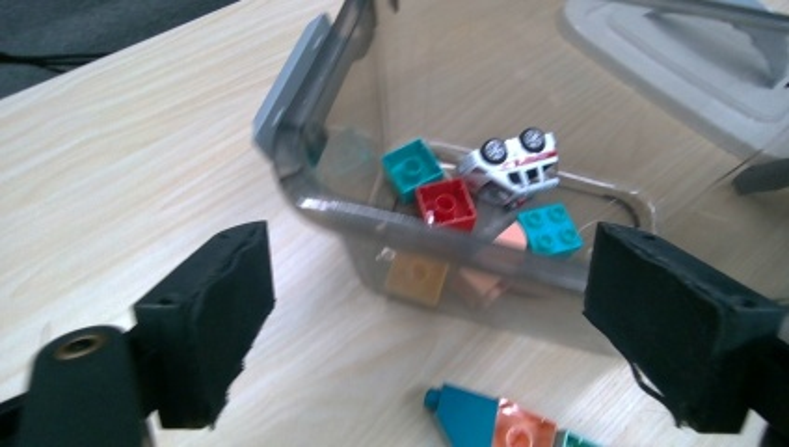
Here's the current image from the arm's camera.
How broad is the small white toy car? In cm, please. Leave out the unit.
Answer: 4
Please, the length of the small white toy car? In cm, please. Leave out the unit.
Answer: 6
